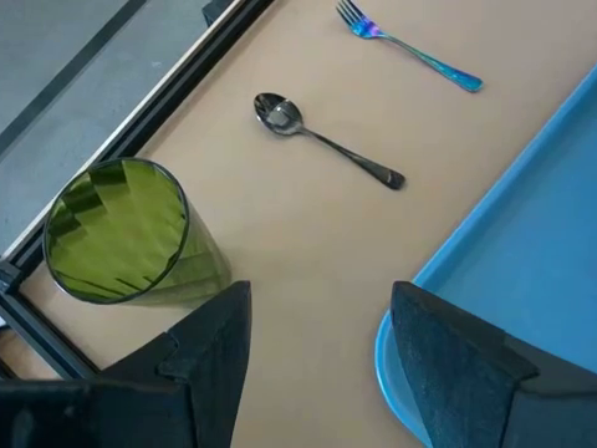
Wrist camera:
how far ahead of the gripper tips is the tray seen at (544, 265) along its axis
Report lengths in inches. Return JSON. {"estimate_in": 8.7}
In this image, how far are the gripper's fingertips from the fork? Report lengths in inches. Return JSON. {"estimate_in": 16.8}
How far laterally do the gripper fingers have to travel to be aligned with the tray? Report lengths in inches. Return JSON. Use signs: + is right. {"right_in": 8.4}
What tool-frame translation puts the tip on the spoon? Report lengths in inches. Return JSON. Positive means right and down and forward. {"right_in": -0.8, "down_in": -1.1, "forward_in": 13.0}
